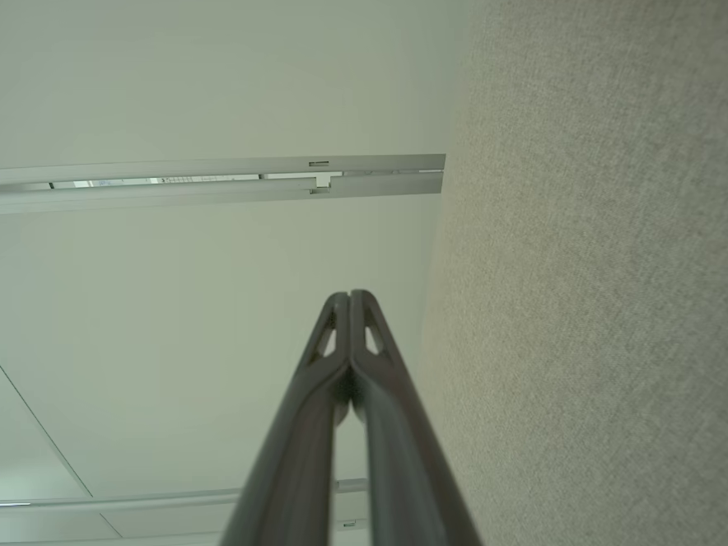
depth from camera for the surface at (142,451)
(in inches)
Answer:
Roughly 40.4 inches from the viewpoint.
depth from camera for the surface at (224,310)
(in inches)
Answer:
Roughly 30.9 inches from the viewpoint.
depth from camera for the surface at (207,33)
(in inches)
Answer:
Roughly 20.8 inches from the viewpoint.
depth from camera for the surface at (279,205)
(in inches)
Answer:
Roughly 26.6 inches from the viewpoint.
depth from camera for the surface at (234,278)
(in inches)
Answer:
Roughly 29.4 inches from the viewpoint.
depth from camera for the surface at (655,297)
(in inches)
Answer:
Roughly 6.1 inches from the viewpoint.
Depth of the surface at (77,83) from the viewer, in inches?
Answer:
It's 21.2 inches away.
